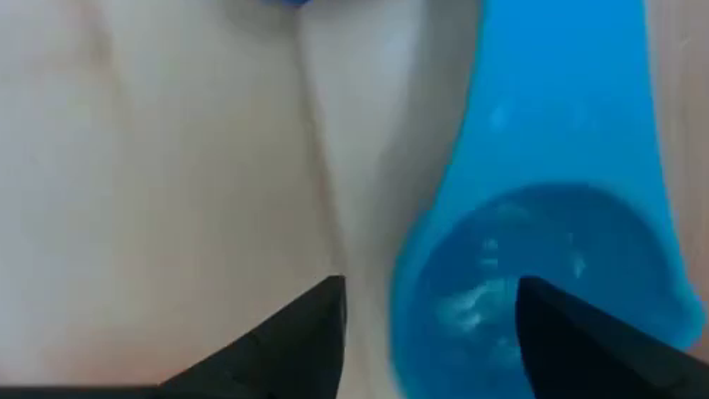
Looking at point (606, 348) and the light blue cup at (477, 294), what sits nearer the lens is point (606, 348).
